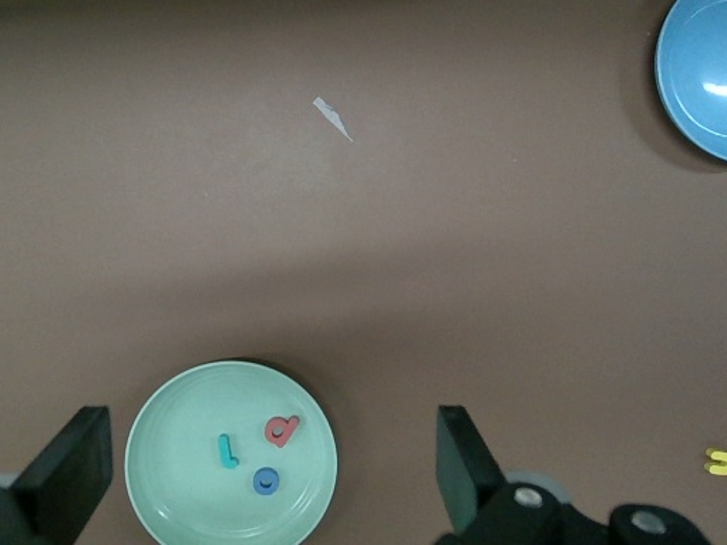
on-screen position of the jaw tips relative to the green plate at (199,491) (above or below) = above
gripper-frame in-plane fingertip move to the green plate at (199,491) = 3.8 inches left and 9.5 inches down
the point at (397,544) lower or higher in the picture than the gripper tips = lower
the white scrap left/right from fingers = 0.8 inches right
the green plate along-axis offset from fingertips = 13.6 inches
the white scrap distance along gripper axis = 15.3 inches
